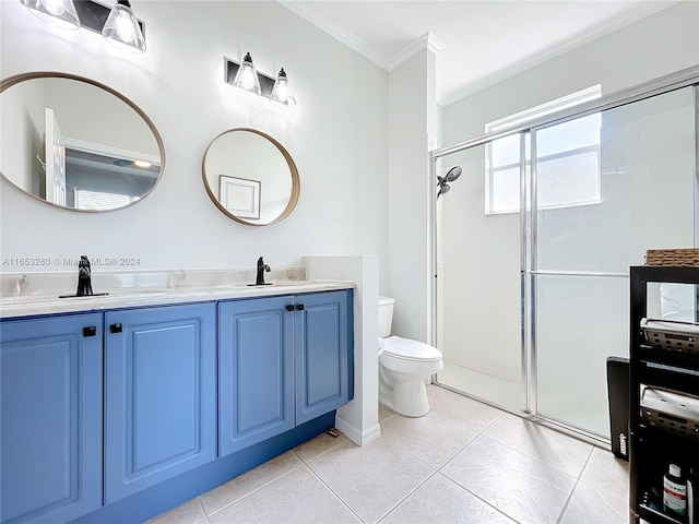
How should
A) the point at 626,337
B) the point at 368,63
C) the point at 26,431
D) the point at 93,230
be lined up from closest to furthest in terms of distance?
1. the point at 26,431
2. the point at 93,230
3. the point at 626,337
4. the point at 368,63

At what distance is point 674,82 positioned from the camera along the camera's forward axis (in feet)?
4.76

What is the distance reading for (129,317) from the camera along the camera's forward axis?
3.39 feet

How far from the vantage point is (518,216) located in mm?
2270

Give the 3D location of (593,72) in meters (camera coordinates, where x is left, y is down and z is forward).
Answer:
(-1.85, -1.44, 2.23)

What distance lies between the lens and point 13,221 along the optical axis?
1.17 metres

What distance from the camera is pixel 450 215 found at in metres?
2.59

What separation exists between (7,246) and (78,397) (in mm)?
723

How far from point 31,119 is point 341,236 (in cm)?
170

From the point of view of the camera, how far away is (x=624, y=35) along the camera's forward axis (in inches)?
82.0

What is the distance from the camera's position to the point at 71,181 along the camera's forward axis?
1287 mm

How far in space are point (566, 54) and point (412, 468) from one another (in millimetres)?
3188

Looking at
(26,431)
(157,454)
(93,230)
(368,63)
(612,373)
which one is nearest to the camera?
(26,431)

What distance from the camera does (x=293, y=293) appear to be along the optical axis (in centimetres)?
146

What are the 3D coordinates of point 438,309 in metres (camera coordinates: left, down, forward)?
(-0.75, 0.40, 2.47)

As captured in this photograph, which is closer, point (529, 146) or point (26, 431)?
point (26, 431)

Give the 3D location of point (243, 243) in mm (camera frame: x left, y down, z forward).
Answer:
(647, -110, 1785)

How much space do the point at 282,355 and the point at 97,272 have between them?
91 cm

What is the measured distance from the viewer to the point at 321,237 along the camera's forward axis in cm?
217

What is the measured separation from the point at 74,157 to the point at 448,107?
3.21m

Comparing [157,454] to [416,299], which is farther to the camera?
[416,299]

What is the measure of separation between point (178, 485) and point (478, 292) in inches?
93.6

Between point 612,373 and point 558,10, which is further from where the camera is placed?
point 558,10
